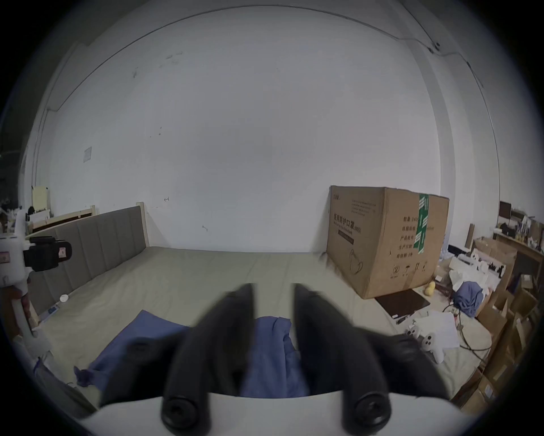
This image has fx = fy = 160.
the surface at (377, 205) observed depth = 55.9 centimetres.
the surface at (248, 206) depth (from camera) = 112.5 centimetres.
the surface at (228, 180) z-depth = 108.9 centimetres.
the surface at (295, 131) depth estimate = 102.6 centimetres.
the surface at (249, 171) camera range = 107.9 centimetres.
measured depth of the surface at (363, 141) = 102.4 centimetres.
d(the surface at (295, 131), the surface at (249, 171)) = 43.0 centimetres.
